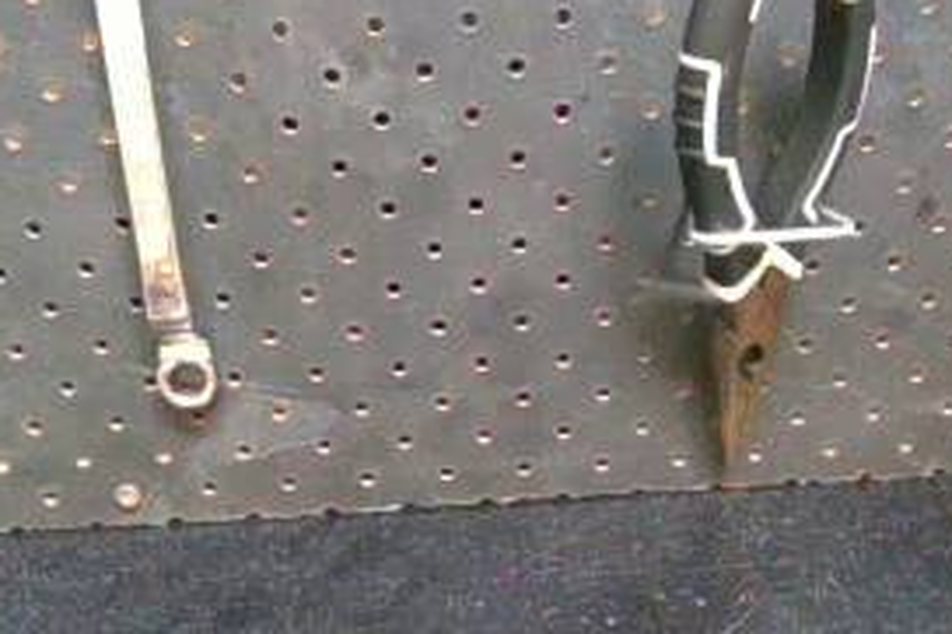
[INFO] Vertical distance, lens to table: 22.9 centimetres
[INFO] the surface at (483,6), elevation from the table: 15.9 centimetres
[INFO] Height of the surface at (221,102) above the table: 13.7 centimetres
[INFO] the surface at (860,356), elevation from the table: 4.7 centimetres
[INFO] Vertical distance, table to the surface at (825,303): 6.6 centimetres
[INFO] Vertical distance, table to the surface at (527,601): 0.0 centimetres
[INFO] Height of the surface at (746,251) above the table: 9.8 centimetres
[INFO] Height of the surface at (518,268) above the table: 8.3 centimetres
